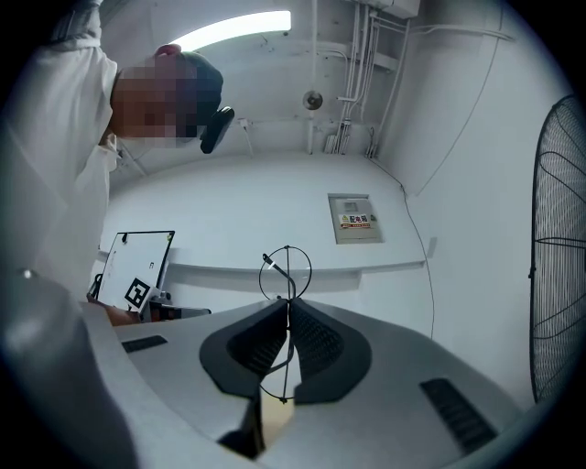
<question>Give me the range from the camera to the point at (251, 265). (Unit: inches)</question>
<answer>I'd estimate 39.7 inches.</answer>
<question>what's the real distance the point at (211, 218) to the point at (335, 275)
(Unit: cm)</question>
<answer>approx 127.2 centimeters</answer>
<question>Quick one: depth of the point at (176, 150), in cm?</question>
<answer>About 160.0 centimeters.</answer>
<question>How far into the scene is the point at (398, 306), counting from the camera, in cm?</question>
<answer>It's 86.2 centimeters away.</answer>
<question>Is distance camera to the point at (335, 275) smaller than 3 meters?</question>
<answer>yes</answer>
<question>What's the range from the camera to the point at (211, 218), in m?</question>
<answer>Estimated at 1.233 meters.</answer>
